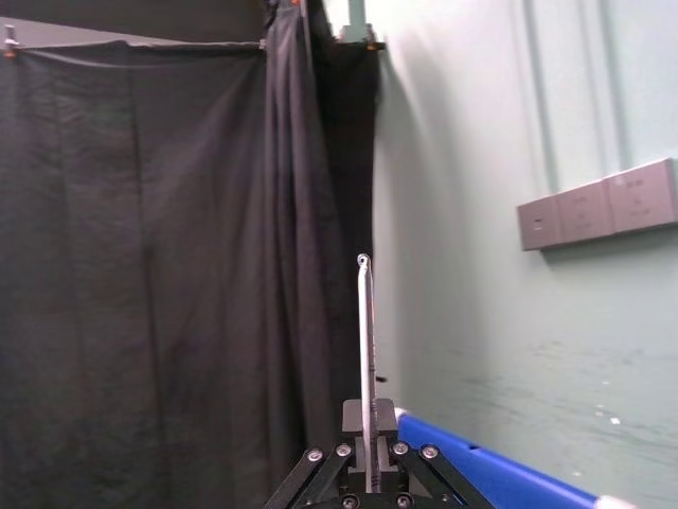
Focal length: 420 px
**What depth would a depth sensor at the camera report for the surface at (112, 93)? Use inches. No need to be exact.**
46 inches.

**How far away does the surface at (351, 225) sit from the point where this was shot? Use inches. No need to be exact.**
It's roughly 47 inches from the lens.

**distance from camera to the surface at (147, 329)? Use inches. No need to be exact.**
Roughly 44 inches from the viewpoint.

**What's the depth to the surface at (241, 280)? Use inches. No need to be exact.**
Close to 45 inches.

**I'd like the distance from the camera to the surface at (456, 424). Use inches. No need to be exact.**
41 inches.

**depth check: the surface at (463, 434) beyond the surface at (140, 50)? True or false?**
False

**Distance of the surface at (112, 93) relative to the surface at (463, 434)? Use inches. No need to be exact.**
Around 51 inches, point to point.

